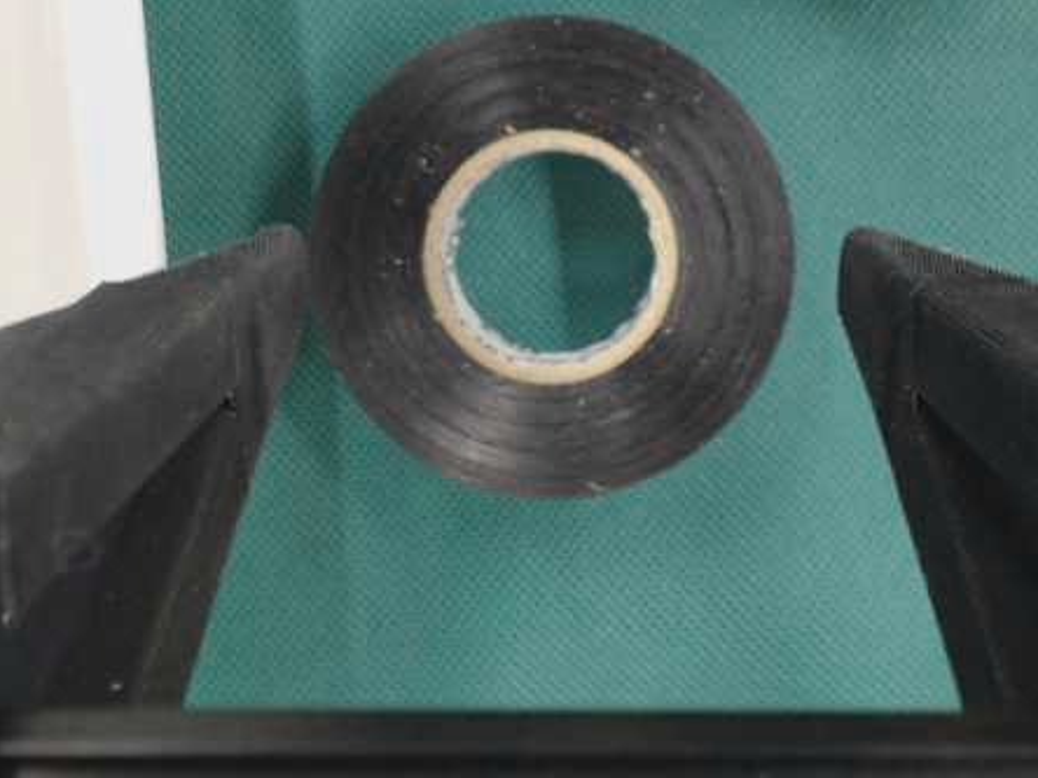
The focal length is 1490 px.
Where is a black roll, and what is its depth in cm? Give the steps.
Position in the image: (597, 433)
Opposite edges: (551, 19), (551, 494)
Size in the image = 494 − 19 = 475 px
Real size ≈ 6.8 cm
Depth = focal length × real size / size in the image = 1490 × 6.8 / 475 = 21.3 cm
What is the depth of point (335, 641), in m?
0.232
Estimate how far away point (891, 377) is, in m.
0.144
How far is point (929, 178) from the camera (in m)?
0.230
